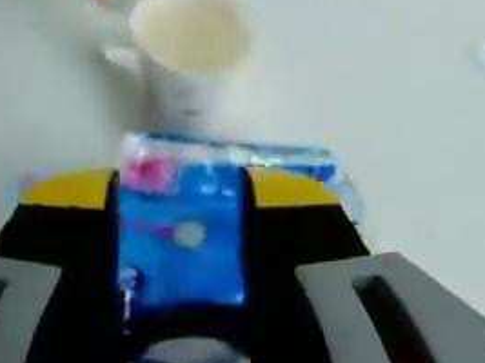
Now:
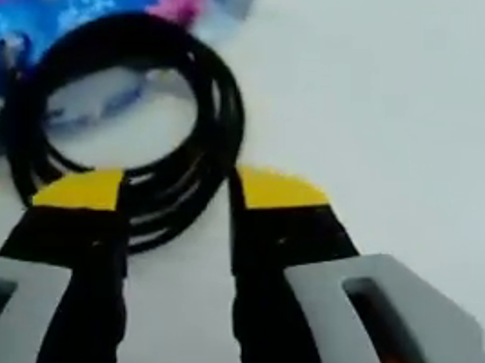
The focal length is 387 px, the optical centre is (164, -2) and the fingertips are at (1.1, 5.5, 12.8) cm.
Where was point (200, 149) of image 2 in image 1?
out of view
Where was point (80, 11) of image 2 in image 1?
[207, 279]
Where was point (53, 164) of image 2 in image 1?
out of view
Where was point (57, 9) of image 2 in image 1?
[185, 263]
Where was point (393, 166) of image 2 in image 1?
out of view
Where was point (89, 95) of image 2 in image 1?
[183, 355]
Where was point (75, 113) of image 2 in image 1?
out of view
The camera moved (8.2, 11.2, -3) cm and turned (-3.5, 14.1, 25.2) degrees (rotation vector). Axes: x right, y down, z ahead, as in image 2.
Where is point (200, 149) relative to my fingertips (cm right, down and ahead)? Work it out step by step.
Same point in image 1: out of view, so can't triangulate
Estimated depth ~ 14.3 cm
Right of the camera ~ 1.4 cm
Down from the camera ~ 5.9 cm
Offset = (right, down, depth) - fingertips = (1.4, 5.9, 14.3) - (1.1, 5.5, 12.8) = (0.3, 0.4, 1.5) cm
Is that point where the fingertips would close? no
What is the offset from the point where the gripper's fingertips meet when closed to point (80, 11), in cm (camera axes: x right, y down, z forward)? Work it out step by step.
Same point in image 1: (207, 279)
Lens distortion: too large to triangulate
Estimated depth ~ 20.4 cm
Right of the camera = (x - centre x) * depth / focal length = (80 - 164) * 20.4 / 387 = -4.4 cm
Down from the camera = (y - centre y) * depth / focal length = (11 - (-2)) * 20.4 / 387 = 0.7 cm
Offset = (right, down, depth) - fingertips = (-4.4, 0.7, 20.4) - (1.1, 5.5, 12.8) = (-5.5, -4.8, 7.6) cm
Is that point where the fingertips would close? no
